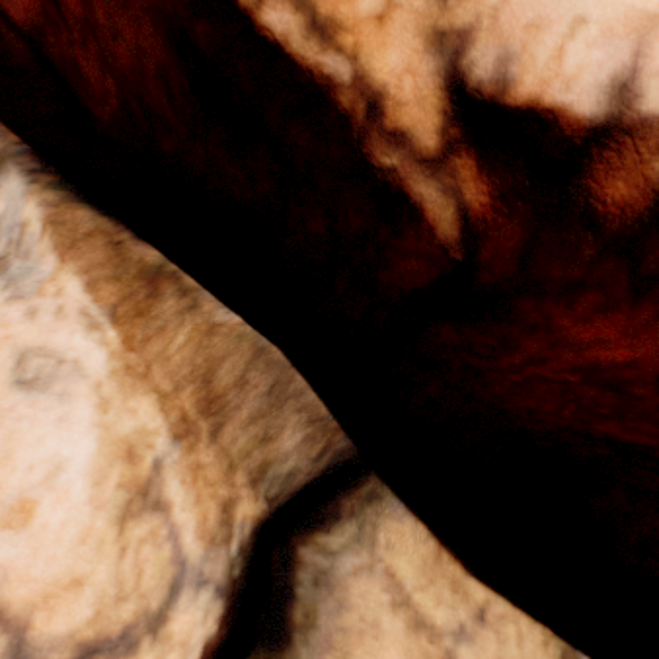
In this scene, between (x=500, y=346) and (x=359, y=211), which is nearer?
(x=359, y=211)

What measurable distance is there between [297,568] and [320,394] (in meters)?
1.17

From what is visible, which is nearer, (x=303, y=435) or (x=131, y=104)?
(x=131, y=104)

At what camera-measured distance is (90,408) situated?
3585mm

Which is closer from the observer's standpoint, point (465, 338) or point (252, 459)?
point (465, 338)

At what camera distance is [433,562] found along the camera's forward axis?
4.61 meters

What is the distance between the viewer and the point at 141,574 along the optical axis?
3.34 metres

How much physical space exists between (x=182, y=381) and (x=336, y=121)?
1961 millimetres

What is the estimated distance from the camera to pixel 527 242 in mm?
2942

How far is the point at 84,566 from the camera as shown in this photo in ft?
10.3

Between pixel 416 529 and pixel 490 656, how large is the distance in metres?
0.97

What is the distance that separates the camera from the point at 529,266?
2973 millimetres

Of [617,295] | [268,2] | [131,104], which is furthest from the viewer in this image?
[131,104]

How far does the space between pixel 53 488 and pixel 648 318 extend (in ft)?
9.91

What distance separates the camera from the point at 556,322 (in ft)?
10.1

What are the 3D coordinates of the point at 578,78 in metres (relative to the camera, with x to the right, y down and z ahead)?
(1.12, -1.12, 2.68)

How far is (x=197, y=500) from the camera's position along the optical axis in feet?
12.7

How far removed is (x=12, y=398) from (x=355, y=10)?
2.70 meters

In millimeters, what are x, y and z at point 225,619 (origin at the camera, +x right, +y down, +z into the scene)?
(-572, 1661, 3655)

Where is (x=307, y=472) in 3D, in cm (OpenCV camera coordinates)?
(-13, 101, 442)

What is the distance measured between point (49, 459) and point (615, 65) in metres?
3.31

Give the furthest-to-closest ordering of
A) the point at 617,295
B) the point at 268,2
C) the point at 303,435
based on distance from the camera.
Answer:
the point at 303,435
the point at 268,2
the point at 617,295

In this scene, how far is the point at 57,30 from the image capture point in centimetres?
391
